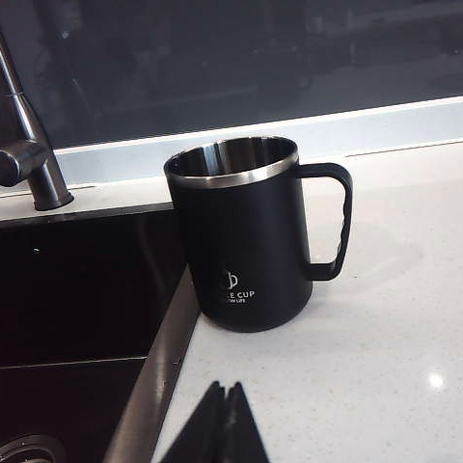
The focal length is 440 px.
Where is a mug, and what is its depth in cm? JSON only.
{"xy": [235, 188], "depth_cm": 23.4}
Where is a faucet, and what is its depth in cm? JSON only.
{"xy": [29, 158], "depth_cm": 51.8}
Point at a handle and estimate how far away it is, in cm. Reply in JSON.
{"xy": [318, 272], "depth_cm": 29.3}
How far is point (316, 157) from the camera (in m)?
0.599
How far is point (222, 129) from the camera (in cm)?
59.9
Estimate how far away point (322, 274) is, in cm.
29.3
